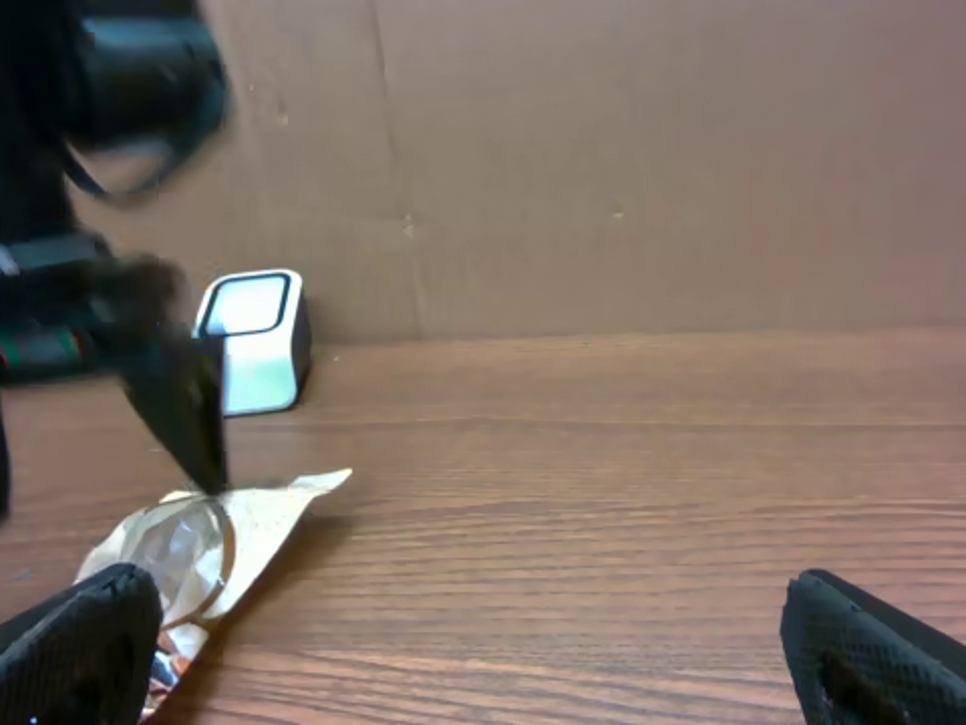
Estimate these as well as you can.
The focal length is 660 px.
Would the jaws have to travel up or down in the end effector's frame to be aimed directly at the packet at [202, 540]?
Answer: It's down.
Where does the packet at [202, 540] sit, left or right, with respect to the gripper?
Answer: I'd say left.
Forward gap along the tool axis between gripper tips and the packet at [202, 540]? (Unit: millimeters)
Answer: Something like 194 mm.
